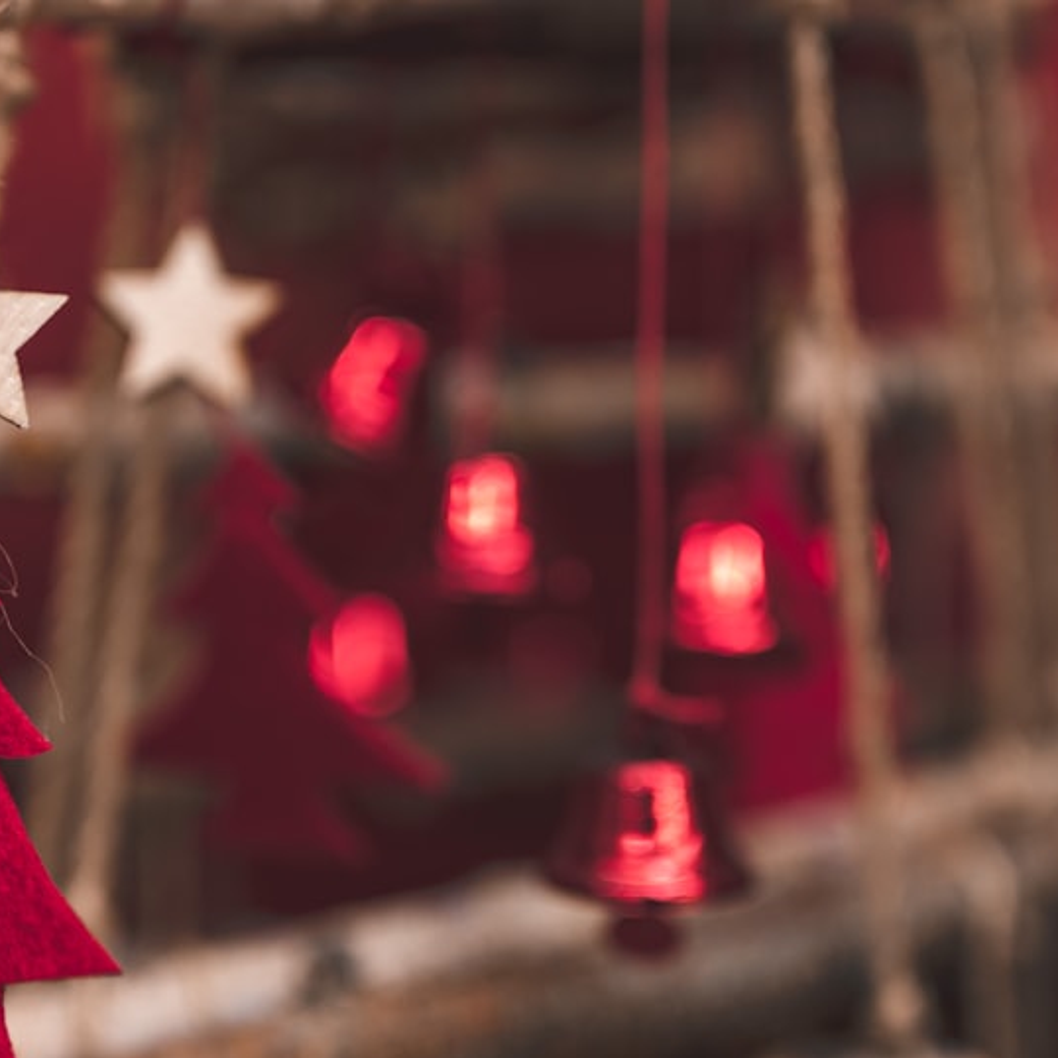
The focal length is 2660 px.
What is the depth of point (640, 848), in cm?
42.7
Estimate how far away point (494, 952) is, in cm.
51.4
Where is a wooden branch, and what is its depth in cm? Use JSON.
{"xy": [455, 999], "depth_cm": 50.1}
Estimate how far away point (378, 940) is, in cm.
50.5
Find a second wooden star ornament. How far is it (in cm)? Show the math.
Location: (187, 321)
Edge pixels: (168, 246), (225, 408)
Size in the image = √((225 − 168)² + (408 − 246)²) = 172 px
Real size ≈ 2.7 cm
Depth = focal length × real size ÷ size in the image = 2660 × 2.7 ÷ 172 = 41.8 cm
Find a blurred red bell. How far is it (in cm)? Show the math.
Location: (646, 840)
Edge pixels: (563, 830), (734, 854)
Size in the image = √((734 − 563)² + (854 − 830)²) = 173 px
Real size ≈ 2.8 cm
Depth = focal length × real size ÷ size in the image = 2660 × 2.8 ÷ 173 = 43.1 cm
